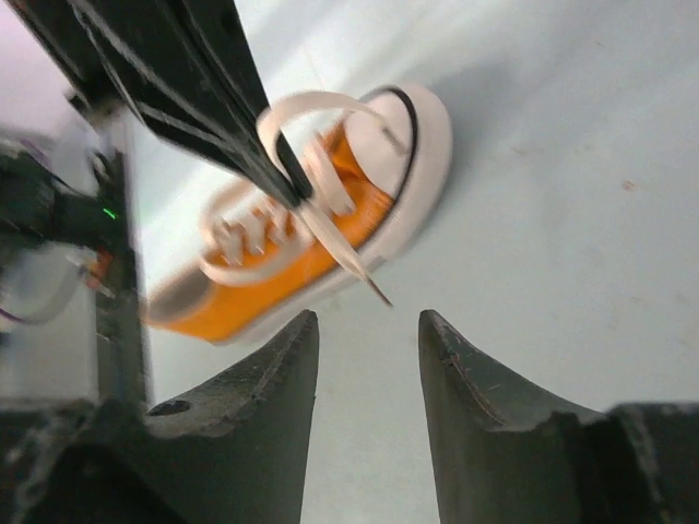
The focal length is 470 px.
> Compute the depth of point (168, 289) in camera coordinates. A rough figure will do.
It's about 35 centimetres away.
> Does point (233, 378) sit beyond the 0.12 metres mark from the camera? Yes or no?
no
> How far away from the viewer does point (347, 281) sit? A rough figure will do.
31 centimetres.
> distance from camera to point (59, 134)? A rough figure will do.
Depth: 81 centimetres.
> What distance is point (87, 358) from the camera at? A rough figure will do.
Approximately 59 centimetres.
